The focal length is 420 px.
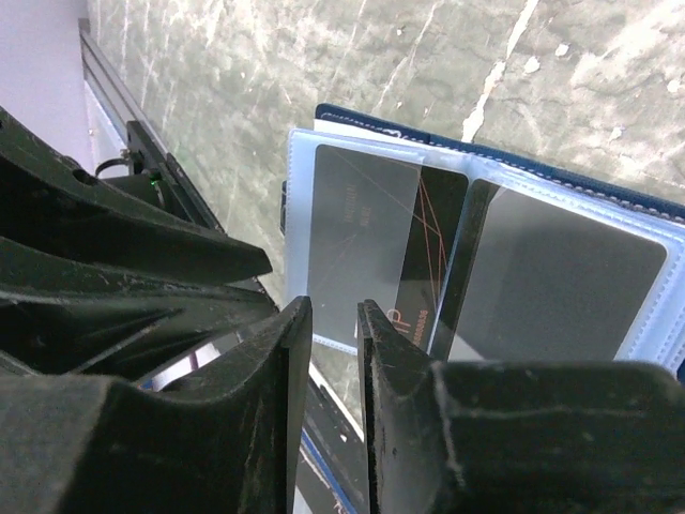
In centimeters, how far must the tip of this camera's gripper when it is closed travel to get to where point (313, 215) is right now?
3.6

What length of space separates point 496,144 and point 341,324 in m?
0.094

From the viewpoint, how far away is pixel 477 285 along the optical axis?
5.40 inches

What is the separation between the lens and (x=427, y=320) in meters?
0.157

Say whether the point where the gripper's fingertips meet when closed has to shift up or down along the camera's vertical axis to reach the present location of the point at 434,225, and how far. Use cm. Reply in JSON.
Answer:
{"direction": "up", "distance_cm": 2.6}

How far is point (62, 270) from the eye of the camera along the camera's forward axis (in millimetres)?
132

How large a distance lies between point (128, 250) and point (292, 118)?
0.333 ft

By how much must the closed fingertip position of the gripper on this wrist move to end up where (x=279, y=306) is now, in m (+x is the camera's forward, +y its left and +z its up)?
(0.127, 0.043, -0.018)

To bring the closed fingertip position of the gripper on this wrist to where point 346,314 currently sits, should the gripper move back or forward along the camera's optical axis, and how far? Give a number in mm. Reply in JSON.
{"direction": "forward", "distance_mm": 27}

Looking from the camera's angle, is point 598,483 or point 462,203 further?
point 462,203

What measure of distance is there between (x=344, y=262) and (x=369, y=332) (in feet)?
0.201

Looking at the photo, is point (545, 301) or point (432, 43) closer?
point (545, 301)

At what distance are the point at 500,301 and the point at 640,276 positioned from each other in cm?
4.0

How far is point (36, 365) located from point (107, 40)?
42.4 cm

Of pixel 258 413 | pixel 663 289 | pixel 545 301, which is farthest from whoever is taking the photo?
pixel 545 301

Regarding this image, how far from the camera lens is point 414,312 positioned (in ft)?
0.523

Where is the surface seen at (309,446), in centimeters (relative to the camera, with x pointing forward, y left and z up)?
(28.3, 2.8, -13.0)

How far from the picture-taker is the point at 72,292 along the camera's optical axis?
0.428ft

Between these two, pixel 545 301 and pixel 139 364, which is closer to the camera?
pixel 545 301

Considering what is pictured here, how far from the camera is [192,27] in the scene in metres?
0.279

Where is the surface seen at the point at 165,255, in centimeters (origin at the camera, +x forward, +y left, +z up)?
(17.5, 7.7, -0.1)

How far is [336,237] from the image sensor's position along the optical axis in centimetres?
16.1

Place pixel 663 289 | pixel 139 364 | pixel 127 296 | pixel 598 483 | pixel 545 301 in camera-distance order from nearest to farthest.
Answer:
pixel 598 483 → pixel 663 289 → pixel 545 301 → pixel 127 296 → pixel 139 364

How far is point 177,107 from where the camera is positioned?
0.331 metres

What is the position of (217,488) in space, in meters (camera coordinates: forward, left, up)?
(0.053, 0.017, -0.030)

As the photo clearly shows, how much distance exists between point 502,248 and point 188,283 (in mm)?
112

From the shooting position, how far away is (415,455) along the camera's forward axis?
38mm
